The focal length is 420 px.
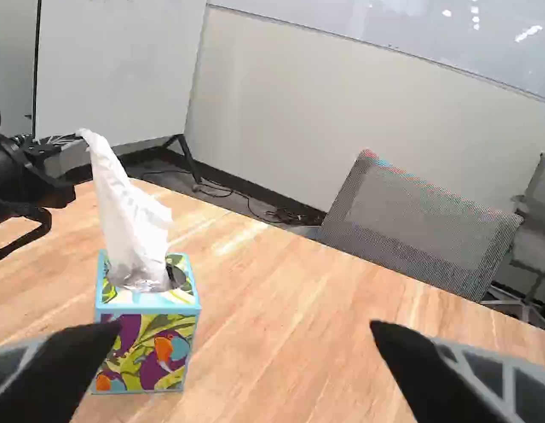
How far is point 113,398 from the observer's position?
0.447 metres

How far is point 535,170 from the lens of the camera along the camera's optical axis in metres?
2.100

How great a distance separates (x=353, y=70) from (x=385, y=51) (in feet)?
0.685

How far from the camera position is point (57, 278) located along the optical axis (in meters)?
0.606

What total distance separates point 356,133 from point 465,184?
69.0cm

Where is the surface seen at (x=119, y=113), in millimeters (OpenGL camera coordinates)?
(-859, 563, -2276)

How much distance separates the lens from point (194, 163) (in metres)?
2.932

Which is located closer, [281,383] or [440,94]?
[281,383]

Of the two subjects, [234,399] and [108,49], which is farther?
[108,49]

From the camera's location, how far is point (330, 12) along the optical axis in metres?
2.399

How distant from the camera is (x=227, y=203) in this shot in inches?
108.60

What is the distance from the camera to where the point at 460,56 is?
220.0 centimetres

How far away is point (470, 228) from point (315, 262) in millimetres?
412

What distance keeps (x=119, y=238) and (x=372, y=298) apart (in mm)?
531

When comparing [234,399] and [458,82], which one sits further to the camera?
[458,82]

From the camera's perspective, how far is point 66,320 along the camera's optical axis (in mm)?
536

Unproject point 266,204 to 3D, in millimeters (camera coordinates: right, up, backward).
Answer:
(-38, 58, -2903)

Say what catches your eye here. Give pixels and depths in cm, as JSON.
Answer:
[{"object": "box", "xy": [146, 336], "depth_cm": 42.6}]
